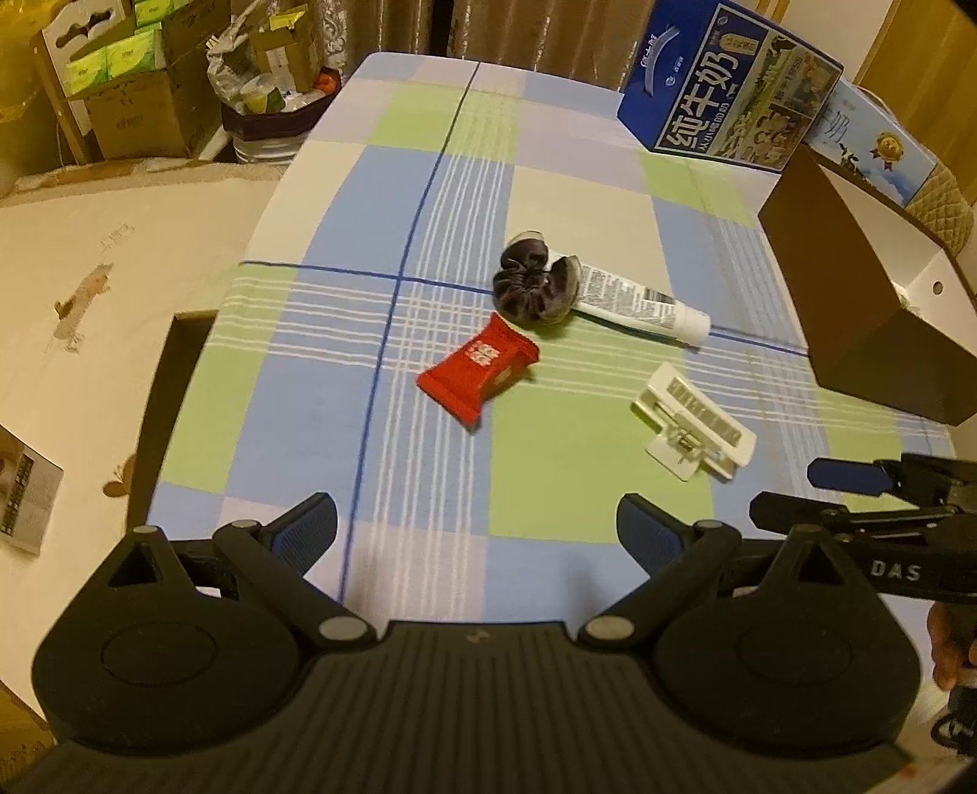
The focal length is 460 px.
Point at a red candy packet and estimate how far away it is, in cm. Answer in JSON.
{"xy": [496, 356], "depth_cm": 26.3}
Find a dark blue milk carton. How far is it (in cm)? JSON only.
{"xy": [720, 83], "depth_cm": 38.3}
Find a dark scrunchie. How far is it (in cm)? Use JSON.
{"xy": [530, 293], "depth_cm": 29.2}
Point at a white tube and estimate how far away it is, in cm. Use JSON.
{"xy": [612, 298], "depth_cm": 32.3}
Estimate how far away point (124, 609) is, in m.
0.051
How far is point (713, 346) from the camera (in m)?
0.331
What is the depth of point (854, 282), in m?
0.288
